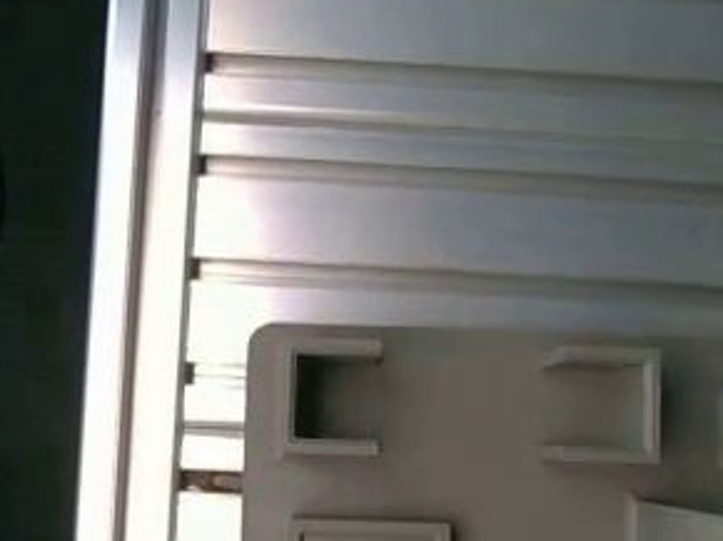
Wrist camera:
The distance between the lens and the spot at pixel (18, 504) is 1.180 m.
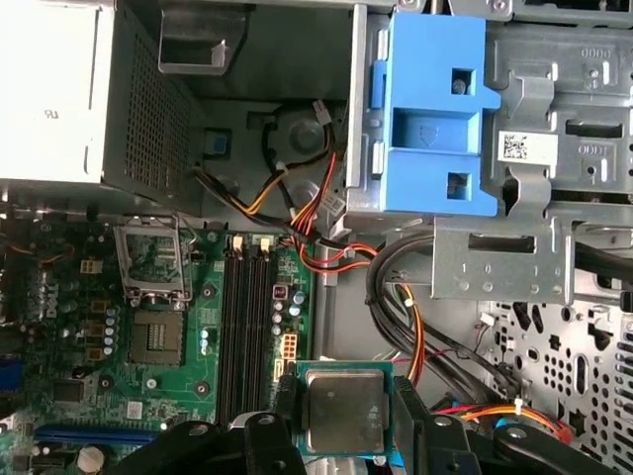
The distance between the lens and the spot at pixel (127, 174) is 0.188 m.
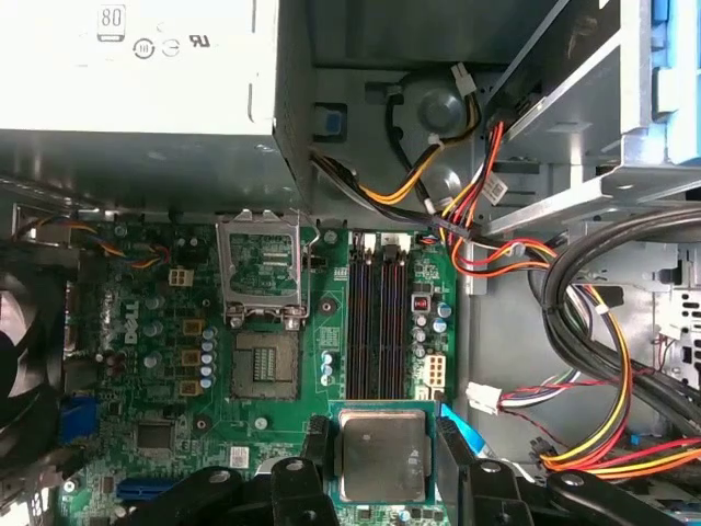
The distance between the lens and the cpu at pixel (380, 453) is 0.152 m.
